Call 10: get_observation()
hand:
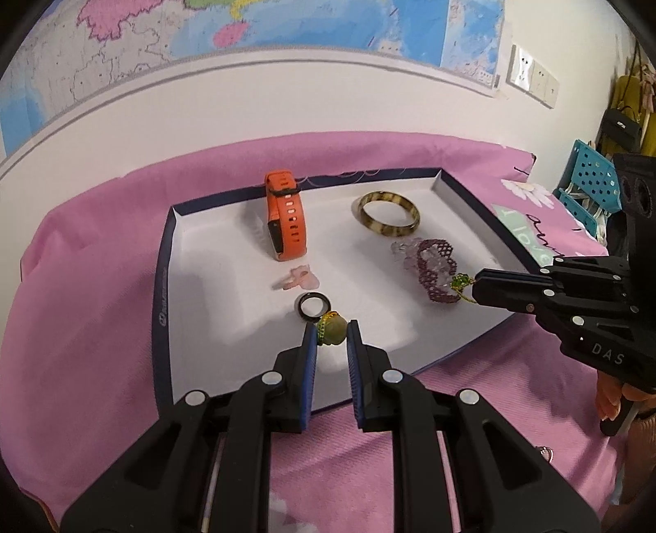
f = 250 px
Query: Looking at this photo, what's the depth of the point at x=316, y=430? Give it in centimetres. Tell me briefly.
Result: The point at x=316, y=430 sits about 11.7 cm away.
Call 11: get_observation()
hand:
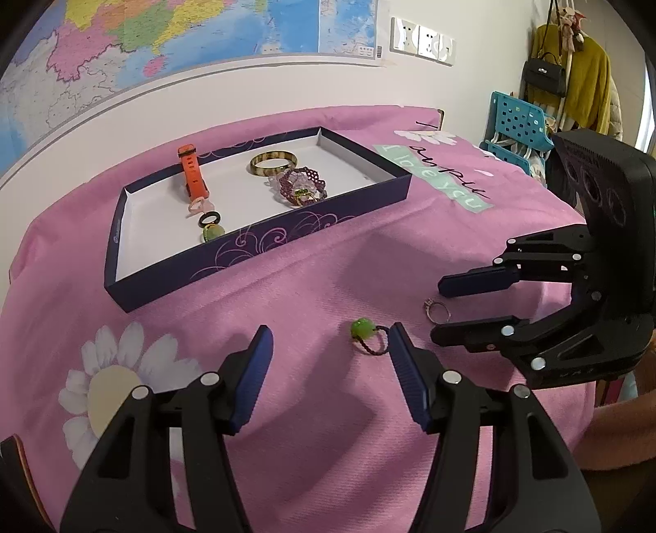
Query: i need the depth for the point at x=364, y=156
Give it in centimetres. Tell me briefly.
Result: 29.4 cm, roughly.
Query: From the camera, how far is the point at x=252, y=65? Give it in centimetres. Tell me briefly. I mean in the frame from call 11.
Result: 29.5 cm or so.
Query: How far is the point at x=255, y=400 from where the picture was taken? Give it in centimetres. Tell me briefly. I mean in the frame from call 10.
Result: Roughly 6.8 cm.
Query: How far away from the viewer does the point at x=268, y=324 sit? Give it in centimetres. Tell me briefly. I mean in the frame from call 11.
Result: Looks like 15.5 cm.
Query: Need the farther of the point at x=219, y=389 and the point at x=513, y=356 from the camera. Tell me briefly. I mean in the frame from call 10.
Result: The point at x=513, y=356 is further away.
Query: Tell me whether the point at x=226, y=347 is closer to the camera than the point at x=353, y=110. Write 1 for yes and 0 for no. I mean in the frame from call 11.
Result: 1
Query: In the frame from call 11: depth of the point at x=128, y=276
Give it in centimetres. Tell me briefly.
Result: Roughly 13.5 cm from the viewpoint.
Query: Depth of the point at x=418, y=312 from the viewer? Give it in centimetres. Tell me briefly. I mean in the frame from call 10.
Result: About 17.2 cm from the camera.
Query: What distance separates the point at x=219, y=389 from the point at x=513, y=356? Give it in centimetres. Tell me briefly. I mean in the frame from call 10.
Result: Close to 20.8 cm.
